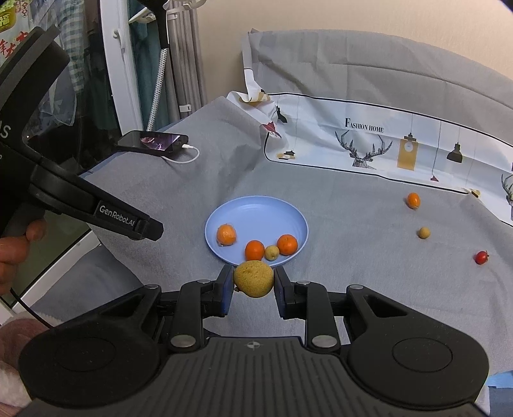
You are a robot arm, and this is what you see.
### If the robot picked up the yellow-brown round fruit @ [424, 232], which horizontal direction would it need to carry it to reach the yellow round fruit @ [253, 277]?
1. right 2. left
2.

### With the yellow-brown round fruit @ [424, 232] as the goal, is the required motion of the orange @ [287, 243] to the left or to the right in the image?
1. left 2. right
2.

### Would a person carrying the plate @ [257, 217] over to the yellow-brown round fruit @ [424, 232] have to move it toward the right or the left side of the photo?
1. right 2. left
1.

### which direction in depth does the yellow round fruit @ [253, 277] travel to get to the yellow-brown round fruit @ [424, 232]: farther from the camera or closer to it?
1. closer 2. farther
2.

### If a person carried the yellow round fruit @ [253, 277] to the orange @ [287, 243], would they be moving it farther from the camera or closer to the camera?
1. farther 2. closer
1.

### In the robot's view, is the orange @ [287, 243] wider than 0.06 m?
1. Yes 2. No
2.

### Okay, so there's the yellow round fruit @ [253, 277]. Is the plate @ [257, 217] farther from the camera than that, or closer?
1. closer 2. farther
2.

